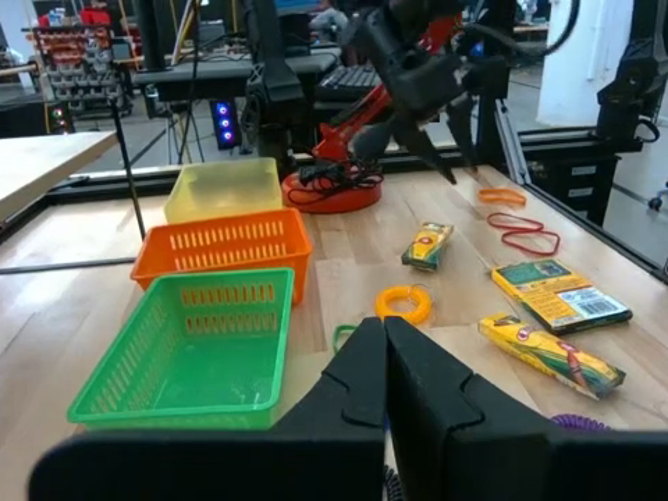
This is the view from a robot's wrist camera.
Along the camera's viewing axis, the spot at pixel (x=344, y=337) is 37 cm out.
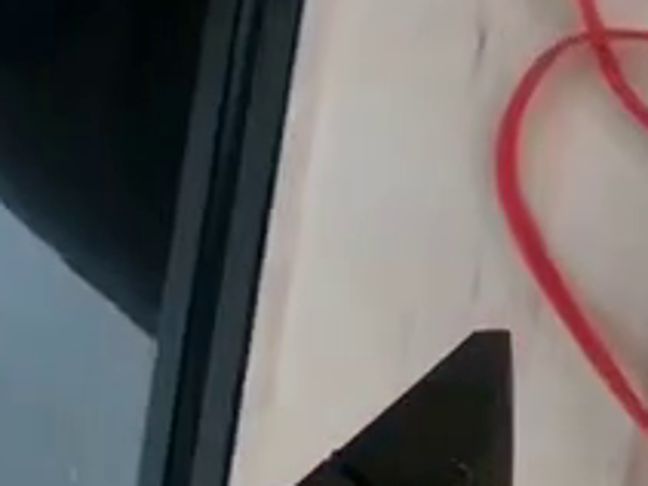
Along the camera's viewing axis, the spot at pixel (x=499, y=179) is 15 cm out.
